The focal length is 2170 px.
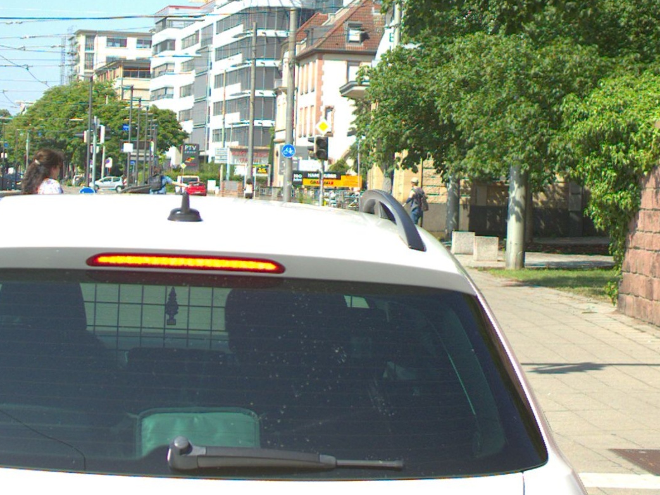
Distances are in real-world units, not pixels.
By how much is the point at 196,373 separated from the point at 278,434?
194 millimetres

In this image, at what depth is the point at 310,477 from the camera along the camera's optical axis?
366 cm

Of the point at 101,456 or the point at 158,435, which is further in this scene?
the point at 158,435

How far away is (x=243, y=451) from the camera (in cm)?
378

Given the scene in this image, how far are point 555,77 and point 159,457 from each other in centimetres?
3567

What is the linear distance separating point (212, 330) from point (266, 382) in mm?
130

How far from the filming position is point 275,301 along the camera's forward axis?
3945 millimetres

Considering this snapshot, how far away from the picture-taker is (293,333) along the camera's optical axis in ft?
12.7

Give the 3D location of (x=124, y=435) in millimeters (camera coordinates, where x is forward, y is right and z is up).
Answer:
(3835, -363, -331)

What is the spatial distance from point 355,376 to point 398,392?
0.09 m

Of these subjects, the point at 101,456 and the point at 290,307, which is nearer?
the point at 101,456

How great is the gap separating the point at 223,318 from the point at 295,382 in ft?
0.71

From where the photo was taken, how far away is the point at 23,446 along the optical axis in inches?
150

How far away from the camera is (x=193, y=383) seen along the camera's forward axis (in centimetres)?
376

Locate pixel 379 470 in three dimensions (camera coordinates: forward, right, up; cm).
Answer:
(368, 8, -37)

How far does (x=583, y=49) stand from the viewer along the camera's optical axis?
38572 mm

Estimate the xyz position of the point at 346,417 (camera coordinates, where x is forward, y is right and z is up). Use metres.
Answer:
(3.76, 0.03, -0.29)

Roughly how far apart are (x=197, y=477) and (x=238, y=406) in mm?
157

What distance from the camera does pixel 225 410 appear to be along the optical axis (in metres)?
3.90

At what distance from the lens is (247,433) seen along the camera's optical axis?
3.72 meters
